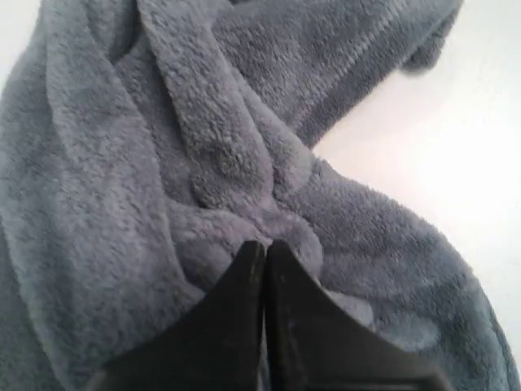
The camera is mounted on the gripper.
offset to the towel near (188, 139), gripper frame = 0.03m left, 0.03m up and 0.07m forward.
